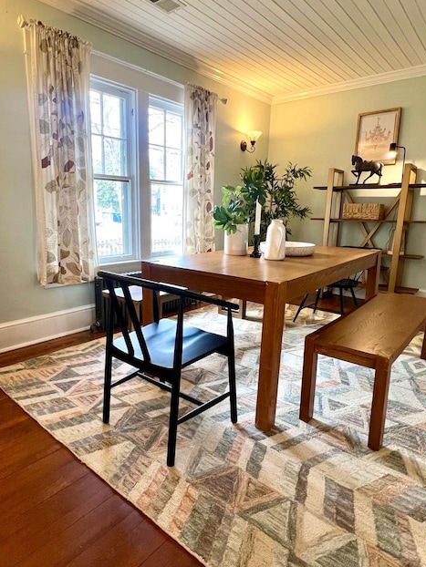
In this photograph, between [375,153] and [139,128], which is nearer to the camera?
[139,128]

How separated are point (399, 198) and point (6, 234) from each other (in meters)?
3.94

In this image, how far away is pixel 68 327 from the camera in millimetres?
2911

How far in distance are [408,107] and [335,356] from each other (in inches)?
141

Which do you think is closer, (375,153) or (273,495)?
(273,495)

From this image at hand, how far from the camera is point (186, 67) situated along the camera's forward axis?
3607 mm

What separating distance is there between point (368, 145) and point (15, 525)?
4686 mm

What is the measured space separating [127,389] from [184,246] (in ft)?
7.08

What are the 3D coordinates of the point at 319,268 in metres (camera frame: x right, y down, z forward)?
(0.57, -0.08, 1.95)

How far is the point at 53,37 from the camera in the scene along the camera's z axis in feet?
8.03

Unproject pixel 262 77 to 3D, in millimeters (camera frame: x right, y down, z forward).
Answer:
(560, -2409, 4122)

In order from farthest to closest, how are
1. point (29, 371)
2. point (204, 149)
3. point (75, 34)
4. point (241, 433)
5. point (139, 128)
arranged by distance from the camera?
point (204, 149)
point (139, 128)
point (75, 34)
point (29, 371)
point (241, 433)

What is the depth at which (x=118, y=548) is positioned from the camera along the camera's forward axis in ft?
3.60

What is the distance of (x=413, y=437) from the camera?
1.75 metres

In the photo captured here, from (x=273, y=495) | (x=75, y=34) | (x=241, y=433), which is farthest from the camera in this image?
(x=75, y=34)

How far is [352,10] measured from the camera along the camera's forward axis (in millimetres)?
2749

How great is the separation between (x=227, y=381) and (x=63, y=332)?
1523 millimetres

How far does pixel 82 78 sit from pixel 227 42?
4.77 feet

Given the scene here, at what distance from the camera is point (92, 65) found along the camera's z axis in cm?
281

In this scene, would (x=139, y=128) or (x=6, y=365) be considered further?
(x=139, y=128)

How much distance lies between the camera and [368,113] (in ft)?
13.8

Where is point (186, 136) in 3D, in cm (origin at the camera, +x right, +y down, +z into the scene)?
(-29, -155, 367)

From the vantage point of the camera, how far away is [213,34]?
10.2 feet
